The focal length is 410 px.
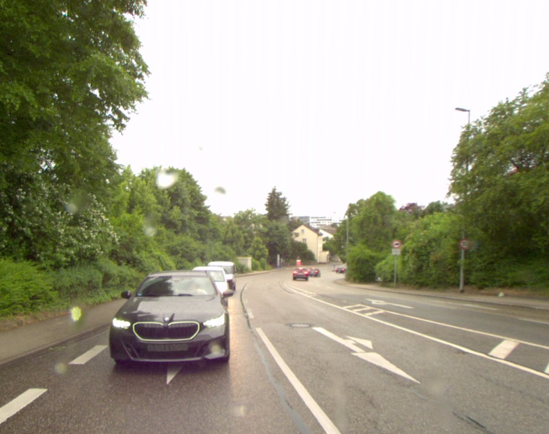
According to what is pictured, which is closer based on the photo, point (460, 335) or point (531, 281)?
point (460, 335)

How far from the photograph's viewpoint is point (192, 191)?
205 ft

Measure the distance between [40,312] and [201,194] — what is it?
175ft

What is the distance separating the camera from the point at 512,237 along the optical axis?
22.7 meters

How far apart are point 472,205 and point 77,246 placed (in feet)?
58.7

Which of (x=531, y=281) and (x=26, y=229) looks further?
(x=531, y=281)

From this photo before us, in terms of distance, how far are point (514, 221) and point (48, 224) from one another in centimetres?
2000

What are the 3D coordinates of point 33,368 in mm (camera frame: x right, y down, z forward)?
(-4099, 2535, 6125)

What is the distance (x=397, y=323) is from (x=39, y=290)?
32.9 feet

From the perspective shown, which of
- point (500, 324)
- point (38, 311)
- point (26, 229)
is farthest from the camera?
point (500, 324)

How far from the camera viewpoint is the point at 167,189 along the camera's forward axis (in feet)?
163

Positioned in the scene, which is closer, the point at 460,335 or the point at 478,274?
the point at 460,335

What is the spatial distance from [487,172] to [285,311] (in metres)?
12.2

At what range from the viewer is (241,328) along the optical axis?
35.6ft

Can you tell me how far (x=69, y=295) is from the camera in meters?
12.2

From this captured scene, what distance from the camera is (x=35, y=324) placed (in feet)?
31.4

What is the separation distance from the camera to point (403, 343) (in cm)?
898

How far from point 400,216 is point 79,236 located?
49.9 m

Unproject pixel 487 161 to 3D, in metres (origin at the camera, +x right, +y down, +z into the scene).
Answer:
(9.32, -2.30, 21.26)

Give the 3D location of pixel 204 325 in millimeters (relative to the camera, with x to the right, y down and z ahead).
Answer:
(-1079, 1599, 5825)

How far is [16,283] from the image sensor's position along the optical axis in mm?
9138

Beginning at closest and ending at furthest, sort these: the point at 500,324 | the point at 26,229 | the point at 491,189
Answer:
1. the point at 26,229
2. the point at 500,324
3. the point at 491,189

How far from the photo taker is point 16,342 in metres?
7.62
